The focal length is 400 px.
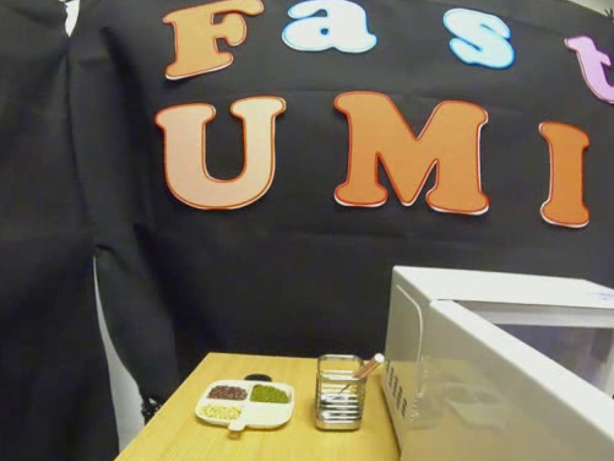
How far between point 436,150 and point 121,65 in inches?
33.54

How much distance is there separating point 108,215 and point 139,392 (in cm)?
61.0

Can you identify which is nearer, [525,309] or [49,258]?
[525,309]

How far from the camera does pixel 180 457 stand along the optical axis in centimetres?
41.2

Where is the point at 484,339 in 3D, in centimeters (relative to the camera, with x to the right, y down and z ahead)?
(14.9, 9.2, 28.9)

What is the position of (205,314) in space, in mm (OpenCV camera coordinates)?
(-263, 242, 965)

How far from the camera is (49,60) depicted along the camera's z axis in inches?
31.70

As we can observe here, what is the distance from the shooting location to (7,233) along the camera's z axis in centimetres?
64.4

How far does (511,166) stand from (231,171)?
2.242 ft

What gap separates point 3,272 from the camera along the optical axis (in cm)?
61.1

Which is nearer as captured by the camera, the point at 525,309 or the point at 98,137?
the point at 525,309

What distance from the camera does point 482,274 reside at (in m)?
0.649

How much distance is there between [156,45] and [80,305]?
80.9cm

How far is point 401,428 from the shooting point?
0.471 m

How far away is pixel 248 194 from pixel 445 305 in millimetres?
613

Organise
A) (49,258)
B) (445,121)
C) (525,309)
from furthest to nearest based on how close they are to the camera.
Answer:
(445,121), (49,258), (525,309)

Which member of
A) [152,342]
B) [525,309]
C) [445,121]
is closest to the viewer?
[525,309]

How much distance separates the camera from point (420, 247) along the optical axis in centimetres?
89.4

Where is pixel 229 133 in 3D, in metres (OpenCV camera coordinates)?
(-0.175, -0.272, 0.909)

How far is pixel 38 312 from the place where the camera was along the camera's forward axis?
69.5cm

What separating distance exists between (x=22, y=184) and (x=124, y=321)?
0.516 meters

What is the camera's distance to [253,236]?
0.923 meters

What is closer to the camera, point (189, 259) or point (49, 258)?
point (49, 258)
